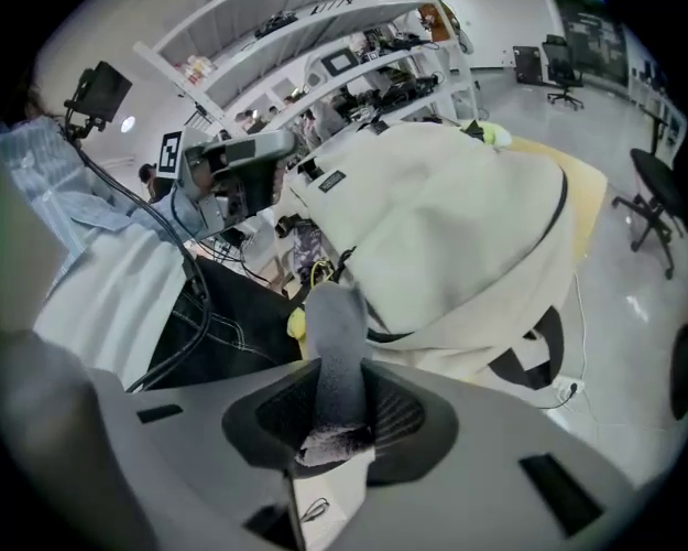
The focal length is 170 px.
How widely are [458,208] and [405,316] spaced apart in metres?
0.113

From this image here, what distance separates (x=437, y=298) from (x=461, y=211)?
86 millimetres

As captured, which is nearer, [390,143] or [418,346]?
[418,346]

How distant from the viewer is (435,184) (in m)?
0.160

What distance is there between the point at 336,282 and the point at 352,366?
0.136 m

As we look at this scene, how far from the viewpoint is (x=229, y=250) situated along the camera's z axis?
8.596ft

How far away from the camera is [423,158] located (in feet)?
0.606

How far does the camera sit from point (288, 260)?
0.290 metres

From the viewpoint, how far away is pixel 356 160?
0.248 meters

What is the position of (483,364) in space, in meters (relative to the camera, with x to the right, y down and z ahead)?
(0.114, 0.072, 0.102)

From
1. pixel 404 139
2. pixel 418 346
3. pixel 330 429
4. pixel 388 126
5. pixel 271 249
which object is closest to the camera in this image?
pixel 330 429

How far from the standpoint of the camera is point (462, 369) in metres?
0.111

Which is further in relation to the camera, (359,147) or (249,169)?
(359,147)

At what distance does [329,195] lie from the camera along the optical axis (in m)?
0.244

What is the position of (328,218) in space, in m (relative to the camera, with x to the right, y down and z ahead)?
(-0.022, -0.082, 0.234)

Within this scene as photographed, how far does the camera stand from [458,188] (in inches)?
5.57

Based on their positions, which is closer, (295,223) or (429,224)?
(429,224)

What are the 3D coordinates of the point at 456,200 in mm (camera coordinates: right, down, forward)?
(110, -75, 138)

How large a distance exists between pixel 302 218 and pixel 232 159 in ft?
0.505

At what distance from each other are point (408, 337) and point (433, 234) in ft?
0.307

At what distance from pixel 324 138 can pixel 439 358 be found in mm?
2561

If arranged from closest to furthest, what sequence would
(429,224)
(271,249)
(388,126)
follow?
(429,224), (388,126), (271,249)

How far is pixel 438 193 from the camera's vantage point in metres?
0.153
